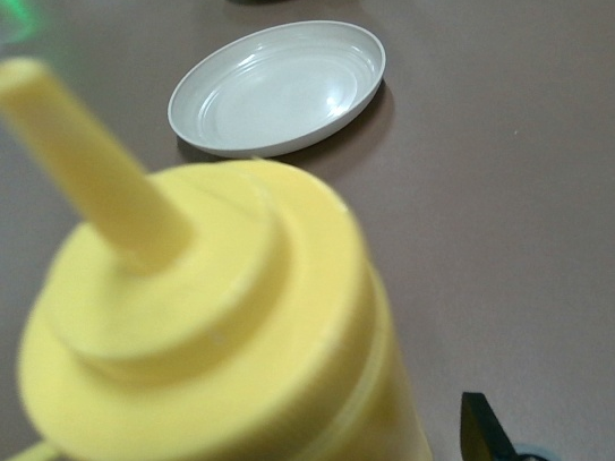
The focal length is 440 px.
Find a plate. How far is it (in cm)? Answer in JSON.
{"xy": [285, 86], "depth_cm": 41.0}
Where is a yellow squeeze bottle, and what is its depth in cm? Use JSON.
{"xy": [210, 359], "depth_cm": 6.5}
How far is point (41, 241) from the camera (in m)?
0.346
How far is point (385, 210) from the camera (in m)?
0.295
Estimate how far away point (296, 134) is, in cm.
35.9
